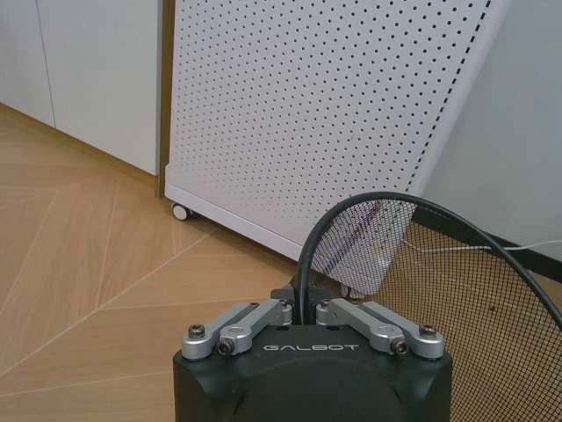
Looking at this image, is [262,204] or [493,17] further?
[262,204]

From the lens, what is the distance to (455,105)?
51.9 cm

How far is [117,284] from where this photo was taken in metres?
0.67

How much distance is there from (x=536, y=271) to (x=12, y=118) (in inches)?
70.90

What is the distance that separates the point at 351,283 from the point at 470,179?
58.3 centimetres

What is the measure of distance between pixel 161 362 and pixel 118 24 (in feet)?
2.38

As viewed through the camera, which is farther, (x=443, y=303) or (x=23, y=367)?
(x=443, y=303)

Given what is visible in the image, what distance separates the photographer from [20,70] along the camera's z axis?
3.279 ft

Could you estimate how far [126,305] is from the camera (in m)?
0.63

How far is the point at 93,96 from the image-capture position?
90.0 cm

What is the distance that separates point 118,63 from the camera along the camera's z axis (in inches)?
32.09

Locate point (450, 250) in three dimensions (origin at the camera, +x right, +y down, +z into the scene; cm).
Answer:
(50.8, 10.4, 104.4)

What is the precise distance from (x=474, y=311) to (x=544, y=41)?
26.63 inches

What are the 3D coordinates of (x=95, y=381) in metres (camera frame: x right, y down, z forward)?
(-0.278, 0.245, 0.504)

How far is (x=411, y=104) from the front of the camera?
532mm

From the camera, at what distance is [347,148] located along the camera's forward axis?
606mm

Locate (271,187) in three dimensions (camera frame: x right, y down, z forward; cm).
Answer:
(-2.4, -5.8, 71.2)

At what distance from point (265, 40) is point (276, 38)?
0.02 metres

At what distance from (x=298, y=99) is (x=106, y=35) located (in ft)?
1.72

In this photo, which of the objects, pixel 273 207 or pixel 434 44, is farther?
pixel 273 207

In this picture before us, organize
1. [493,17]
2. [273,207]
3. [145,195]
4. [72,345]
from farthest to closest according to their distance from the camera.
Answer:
[145,195]
[273,207]
[72,345]
[493,17]

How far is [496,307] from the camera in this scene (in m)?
0.86

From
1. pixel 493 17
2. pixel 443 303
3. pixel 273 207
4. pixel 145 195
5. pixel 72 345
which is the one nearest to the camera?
pixel 493 17
